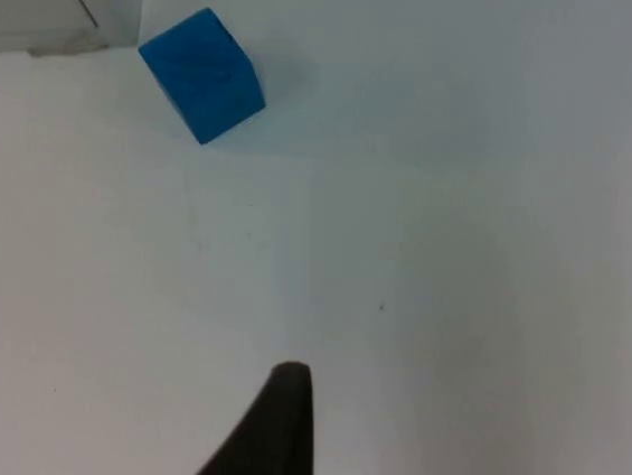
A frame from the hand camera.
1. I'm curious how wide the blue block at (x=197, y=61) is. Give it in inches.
2 in
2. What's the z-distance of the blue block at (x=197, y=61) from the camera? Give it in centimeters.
39 cm
